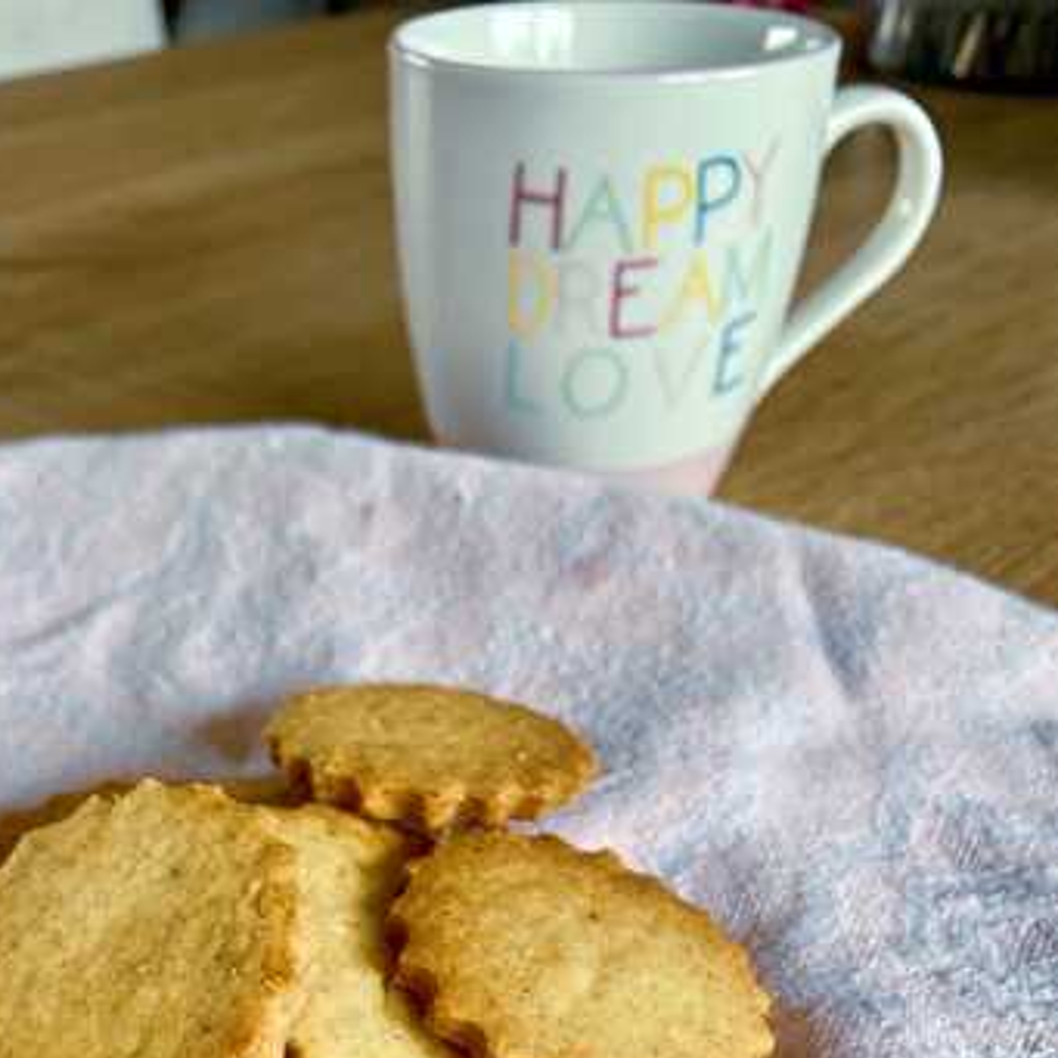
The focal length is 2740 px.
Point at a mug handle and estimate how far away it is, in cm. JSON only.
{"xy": [888, 228], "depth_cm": 51.6}
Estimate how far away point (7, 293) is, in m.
0.637
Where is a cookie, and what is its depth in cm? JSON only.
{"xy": [122, 981], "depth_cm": 38.9}
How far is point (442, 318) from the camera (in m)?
0.496
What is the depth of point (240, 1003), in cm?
37.7
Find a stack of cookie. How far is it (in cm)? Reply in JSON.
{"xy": [327, 947], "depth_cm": 39.7}
